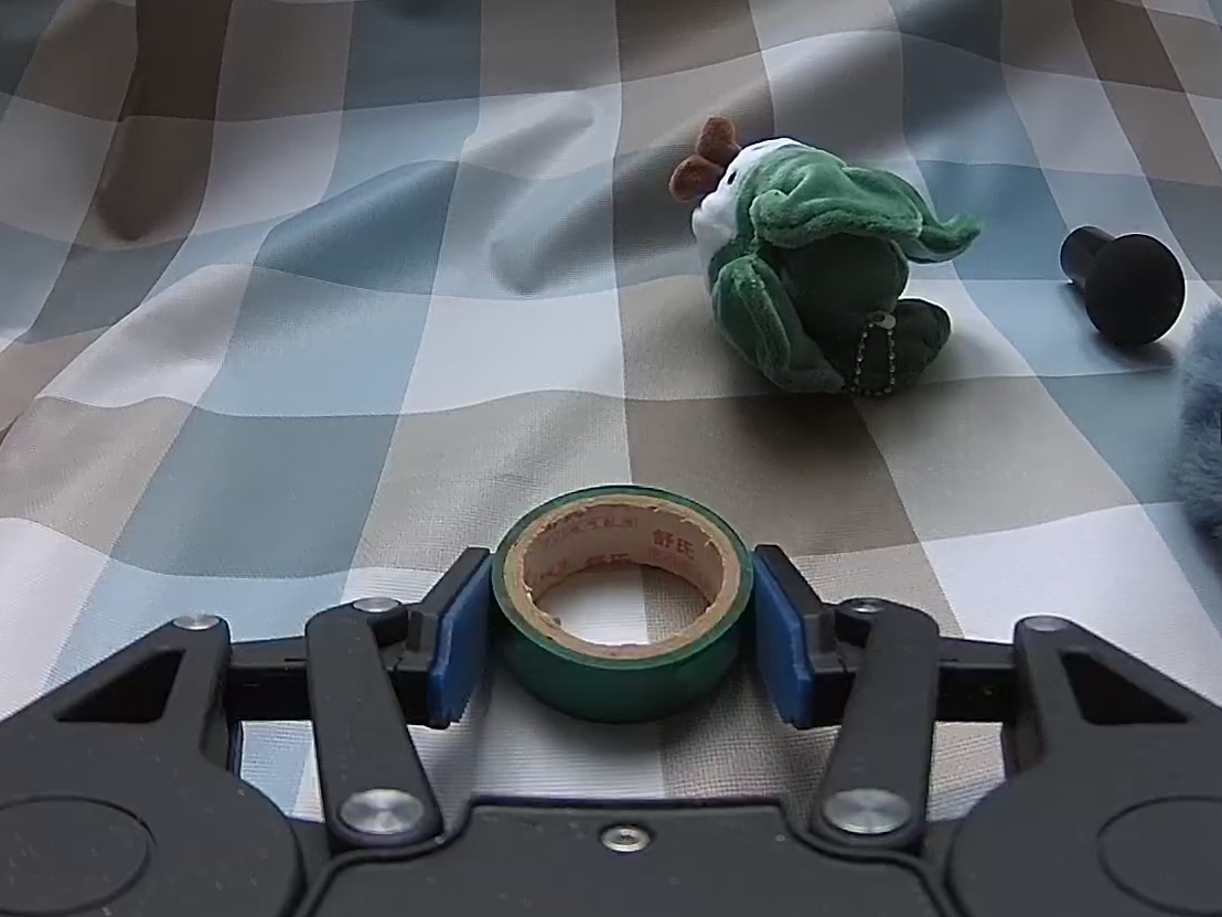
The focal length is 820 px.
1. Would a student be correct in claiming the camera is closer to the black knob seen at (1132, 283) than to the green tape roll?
no
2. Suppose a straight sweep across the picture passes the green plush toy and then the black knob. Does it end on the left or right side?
right
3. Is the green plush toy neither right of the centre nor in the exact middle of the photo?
no
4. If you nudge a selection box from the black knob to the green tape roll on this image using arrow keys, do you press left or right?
left
